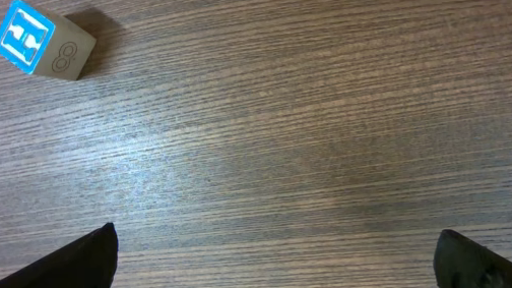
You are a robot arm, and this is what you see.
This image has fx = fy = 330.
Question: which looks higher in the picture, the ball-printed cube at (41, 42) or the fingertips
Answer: The ball-printed cube at (41, 42) is higher in the picture.

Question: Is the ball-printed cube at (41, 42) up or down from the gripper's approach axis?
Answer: Move the gripper up.

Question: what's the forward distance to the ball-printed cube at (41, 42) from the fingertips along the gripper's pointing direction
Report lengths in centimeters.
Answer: The ball-printed cube at (41, 42) is 10.2 centimeters ahead.

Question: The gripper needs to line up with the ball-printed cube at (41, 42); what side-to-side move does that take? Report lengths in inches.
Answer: Maybe 4.9 inches left.

